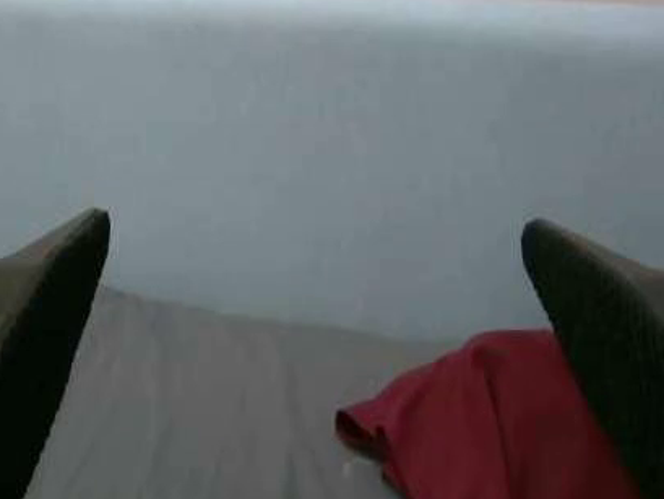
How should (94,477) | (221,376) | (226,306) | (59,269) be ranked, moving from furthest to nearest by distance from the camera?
(226,306) → (221,376) → (94,477) → (59,269)

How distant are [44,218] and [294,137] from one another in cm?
41.4

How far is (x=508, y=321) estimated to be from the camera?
0.797 m

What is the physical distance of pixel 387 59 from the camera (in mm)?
728

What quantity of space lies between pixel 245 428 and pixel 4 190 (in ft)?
1.740

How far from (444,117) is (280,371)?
342mm

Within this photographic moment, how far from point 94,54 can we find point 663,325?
0.791 m

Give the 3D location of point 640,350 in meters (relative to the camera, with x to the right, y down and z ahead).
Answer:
(0.053, 0.013, 0.099)

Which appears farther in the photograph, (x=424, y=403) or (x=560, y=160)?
(x=560, y=160)

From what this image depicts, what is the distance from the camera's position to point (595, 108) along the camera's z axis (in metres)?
0.733

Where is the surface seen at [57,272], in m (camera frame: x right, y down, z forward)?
(-0.053, 0.003, 0.096)

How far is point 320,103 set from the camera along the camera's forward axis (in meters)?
0.742

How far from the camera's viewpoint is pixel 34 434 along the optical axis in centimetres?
9.0

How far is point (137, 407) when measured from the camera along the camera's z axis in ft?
1.847

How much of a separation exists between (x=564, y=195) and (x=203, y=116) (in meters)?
0.510

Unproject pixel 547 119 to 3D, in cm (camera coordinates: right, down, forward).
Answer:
(28.5, -13.1, 73.8)

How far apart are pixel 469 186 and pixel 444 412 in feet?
1.028

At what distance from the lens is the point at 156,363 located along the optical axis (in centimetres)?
63.5

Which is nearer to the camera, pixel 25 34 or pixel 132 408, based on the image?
pixel 132 408

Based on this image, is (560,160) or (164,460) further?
(560,160)

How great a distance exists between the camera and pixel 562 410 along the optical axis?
509mm

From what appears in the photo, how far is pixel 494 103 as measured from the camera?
0.735 metres

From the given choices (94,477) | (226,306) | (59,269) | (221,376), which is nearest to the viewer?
(59,269)
